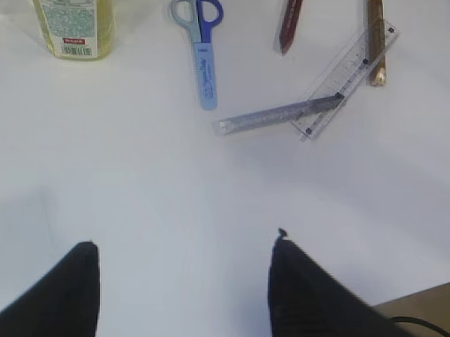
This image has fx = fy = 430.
Would denying that the scissors at pixel 199,29 is to the left of the ruler at pixel 311,114 be a mistake?
Yes.
Moving rightward in the image from the gold glue pen at pixel 377,78, is the gripper heading away from or toward the scissors at pixel 199,29?
Away from.
A graduated filter darkens the photo progressively toward its bottom edge. Which of the ruler at pixel 311,114 or the scissors at pixel 199,29 gets darkened more?
The ruler.
Which edge of the photo, left or right, is the gold glue pen at pixel 377,78 farther from?
Left.
